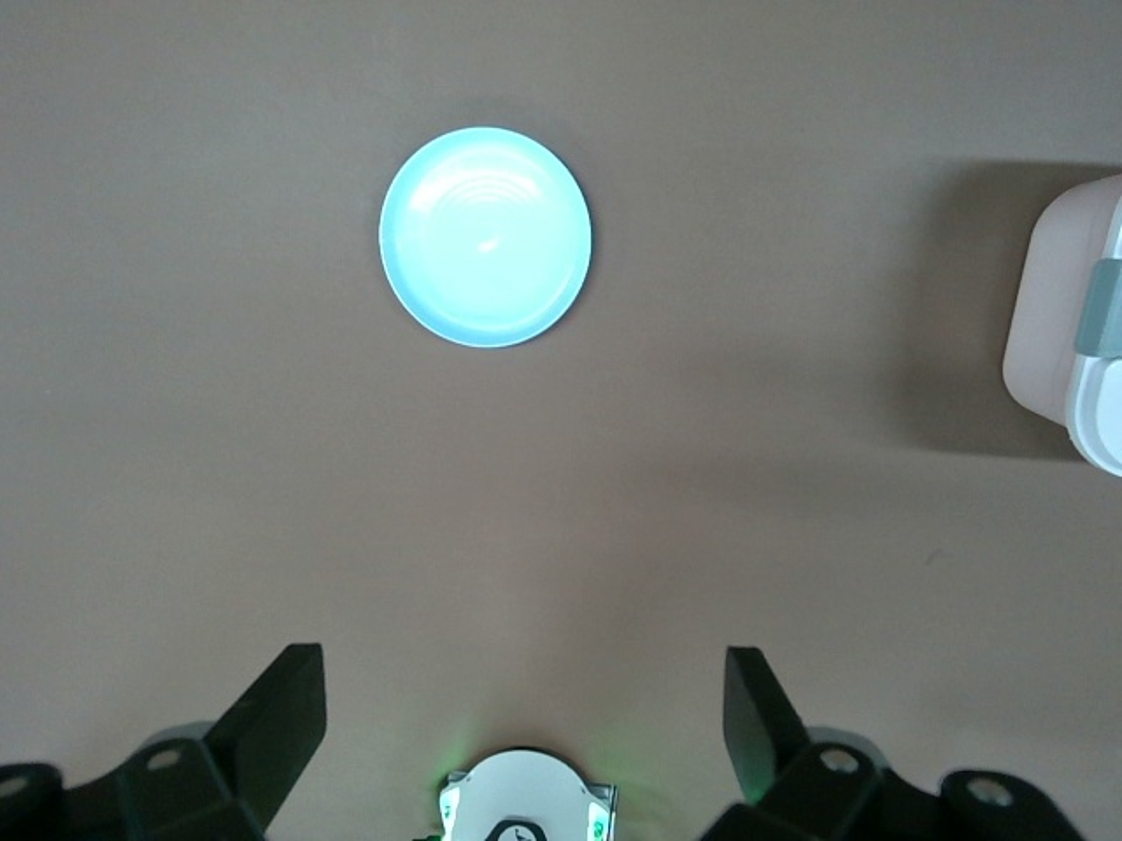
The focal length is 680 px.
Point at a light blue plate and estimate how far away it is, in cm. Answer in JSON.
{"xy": [484, 232], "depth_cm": 60.0}
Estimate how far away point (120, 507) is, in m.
0.691
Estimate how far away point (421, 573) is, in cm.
69.4
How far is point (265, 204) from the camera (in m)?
0.608
